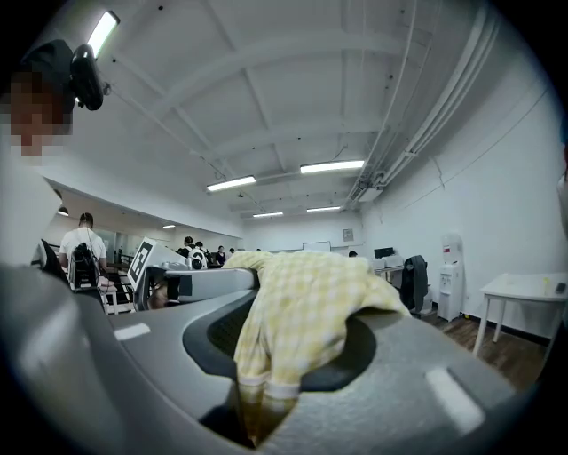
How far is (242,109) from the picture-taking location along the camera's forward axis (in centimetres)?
186.0

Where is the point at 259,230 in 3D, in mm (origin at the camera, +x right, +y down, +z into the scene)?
(-925, 293, 5527)

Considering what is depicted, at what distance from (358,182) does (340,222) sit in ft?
7.094

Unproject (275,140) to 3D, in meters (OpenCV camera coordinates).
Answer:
(-0.128, -1.733, 2.540)

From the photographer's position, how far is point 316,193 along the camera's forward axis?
4.536 m

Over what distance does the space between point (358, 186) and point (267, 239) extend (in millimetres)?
3802

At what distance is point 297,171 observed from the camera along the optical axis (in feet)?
11.302

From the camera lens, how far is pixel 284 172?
3514 mm

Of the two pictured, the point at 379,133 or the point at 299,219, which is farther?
the point at 299,219

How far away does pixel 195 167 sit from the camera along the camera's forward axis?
3.026 m

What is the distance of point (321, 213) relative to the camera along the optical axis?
5151mm

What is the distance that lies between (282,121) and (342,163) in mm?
1341

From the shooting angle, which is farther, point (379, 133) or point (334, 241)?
point (334, 241)

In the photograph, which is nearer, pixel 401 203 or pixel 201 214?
pixel 401 203

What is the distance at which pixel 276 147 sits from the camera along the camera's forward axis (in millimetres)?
2666

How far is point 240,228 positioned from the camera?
5765 millimetres

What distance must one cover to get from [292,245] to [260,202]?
6.957ft

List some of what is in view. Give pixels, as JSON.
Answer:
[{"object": "fabric", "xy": [305, 301]}]
